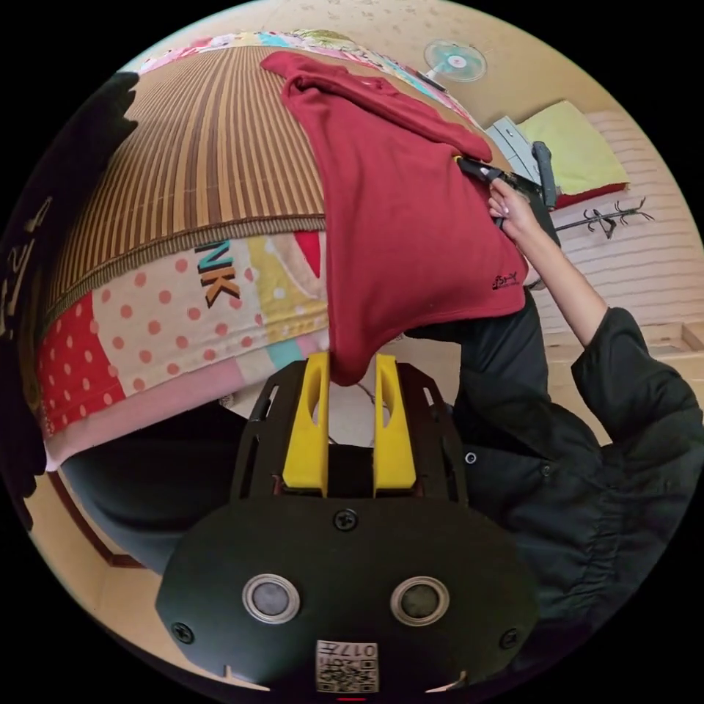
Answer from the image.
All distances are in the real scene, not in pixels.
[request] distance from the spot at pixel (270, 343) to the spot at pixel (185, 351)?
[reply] roughly 8.9 cm
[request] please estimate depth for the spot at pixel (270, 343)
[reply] roughly 21.3 cm
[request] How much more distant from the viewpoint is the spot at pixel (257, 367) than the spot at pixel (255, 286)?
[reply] roughly 3.2 cm
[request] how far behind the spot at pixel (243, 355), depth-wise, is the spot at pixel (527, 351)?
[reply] roughly 23.9 cm
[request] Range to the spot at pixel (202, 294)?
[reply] roughly 15.3 cm
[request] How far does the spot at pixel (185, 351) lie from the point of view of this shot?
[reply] roughly 15.9 cm
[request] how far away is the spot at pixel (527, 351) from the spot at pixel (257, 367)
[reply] roughly 61.5 cm
